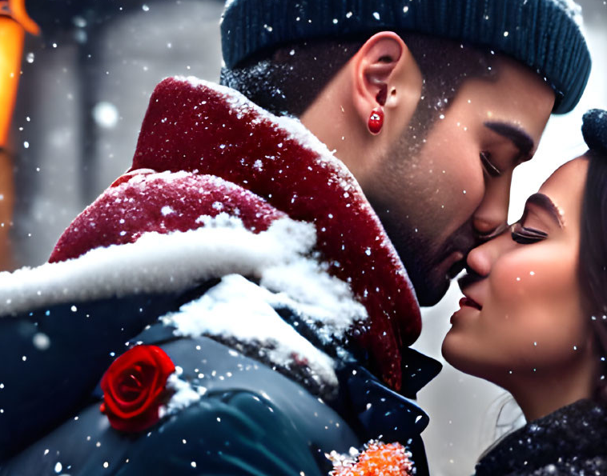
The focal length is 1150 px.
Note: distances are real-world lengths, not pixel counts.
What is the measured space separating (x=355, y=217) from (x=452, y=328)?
484 millimetres

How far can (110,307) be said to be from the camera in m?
1.28

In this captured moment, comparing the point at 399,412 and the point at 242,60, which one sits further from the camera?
the point at 242,60

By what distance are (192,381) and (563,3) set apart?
3.15 ft

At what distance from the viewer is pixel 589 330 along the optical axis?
5.59 feet

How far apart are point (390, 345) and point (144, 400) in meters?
0.35

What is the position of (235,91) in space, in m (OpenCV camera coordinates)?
(-0.09, -0.19, 1.53)

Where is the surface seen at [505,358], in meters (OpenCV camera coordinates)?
(0.31, 0.19, 1.75)

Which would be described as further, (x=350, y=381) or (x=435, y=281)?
(x=435, y=281)

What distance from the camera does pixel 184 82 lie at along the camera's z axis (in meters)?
1.56

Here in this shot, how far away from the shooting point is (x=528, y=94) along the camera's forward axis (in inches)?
70.9

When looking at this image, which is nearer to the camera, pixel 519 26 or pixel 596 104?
pixel 519 26

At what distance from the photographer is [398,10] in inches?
67.1

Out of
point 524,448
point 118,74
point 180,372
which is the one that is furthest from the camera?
point 118,74

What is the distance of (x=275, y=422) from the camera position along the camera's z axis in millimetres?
1206

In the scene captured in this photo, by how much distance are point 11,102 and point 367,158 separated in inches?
107

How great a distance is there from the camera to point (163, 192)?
4.50 ft

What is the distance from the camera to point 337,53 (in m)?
1.71

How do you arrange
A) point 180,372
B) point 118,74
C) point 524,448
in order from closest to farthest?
point 180,372 < point 524,448 < point 118,74

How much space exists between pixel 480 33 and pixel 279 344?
0.67 meters

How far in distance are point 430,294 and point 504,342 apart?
151 mm

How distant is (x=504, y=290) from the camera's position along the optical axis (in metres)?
1.75

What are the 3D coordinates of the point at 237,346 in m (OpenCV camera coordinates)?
(-0.07, 0.12, 1.27)
